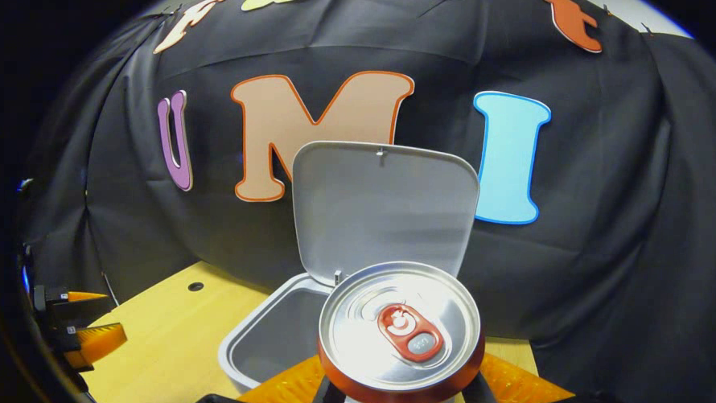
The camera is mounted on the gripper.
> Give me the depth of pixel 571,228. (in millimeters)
I'd say 380 millimeters.
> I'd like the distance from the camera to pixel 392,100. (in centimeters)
Roughly 44 centimeters.
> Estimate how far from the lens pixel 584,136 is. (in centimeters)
It's roughly 35 centimeters from the lens.
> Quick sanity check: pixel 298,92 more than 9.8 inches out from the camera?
Yes
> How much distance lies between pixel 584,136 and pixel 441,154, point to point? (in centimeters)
Close to 40 centimeters.
